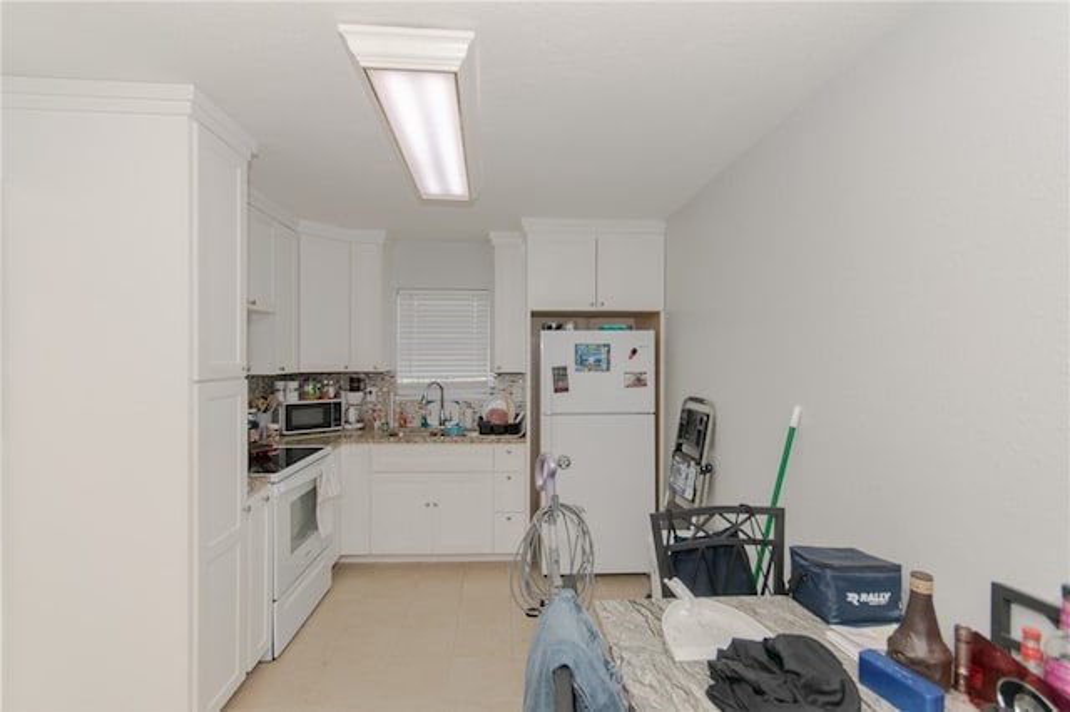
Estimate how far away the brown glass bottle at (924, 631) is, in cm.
111.5
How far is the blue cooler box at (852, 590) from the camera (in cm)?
138.6
